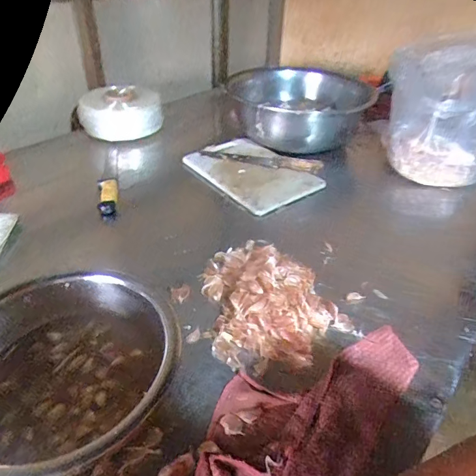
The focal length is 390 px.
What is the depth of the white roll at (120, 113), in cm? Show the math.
Edge pixels: (78, 116), (163, 111)
Actual size ~ 25.8 cm
Size in the image = sqrt((163 - 78)**2 + (116 - 111)**2) = 85 px
Distance = focal length * actual size / size in the image = 390 * 25.8 / 85 = 118.4 cm
